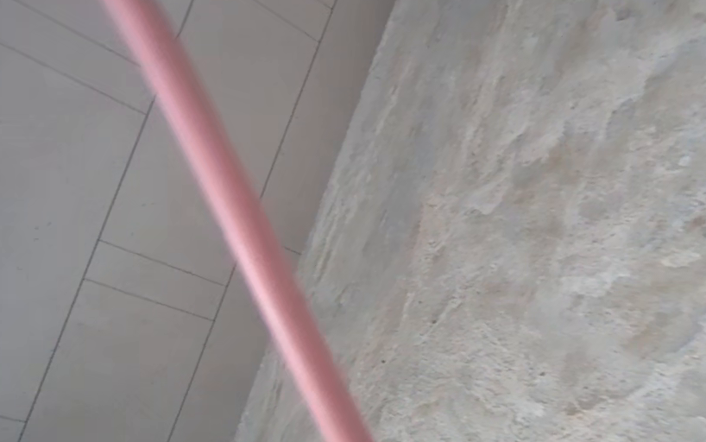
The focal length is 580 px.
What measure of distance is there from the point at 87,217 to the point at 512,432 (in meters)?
0.498

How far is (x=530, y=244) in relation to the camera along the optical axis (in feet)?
1.013

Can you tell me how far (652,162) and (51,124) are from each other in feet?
1.806

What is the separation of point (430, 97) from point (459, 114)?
0.210 feet

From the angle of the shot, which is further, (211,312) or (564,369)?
(211,312)

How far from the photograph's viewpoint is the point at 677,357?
20.0cm

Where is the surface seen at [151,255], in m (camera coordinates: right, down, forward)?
(-0.192, 0.039, 0.656)

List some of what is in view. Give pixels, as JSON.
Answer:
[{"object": "pink cable", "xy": [254, 259]}]

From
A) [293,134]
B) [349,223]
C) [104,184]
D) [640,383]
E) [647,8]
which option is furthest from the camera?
[293,134]

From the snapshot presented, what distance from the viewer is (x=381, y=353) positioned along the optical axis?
0.411 m

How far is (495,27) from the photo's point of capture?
44.3cm

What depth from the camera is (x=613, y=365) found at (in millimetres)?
227

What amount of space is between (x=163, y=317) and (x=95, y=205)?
11.6cm

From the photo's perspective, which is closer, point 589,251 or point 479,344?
point 589,251

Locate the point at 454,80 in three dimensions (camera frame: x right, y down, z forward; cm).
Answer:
(8.3, -10.1, 47.2)

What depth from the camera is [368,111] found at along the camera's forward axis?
0.622 meters

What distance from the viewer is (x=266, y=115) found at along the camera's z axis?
690 millimetres

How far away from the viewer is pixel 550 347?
0.265 meters
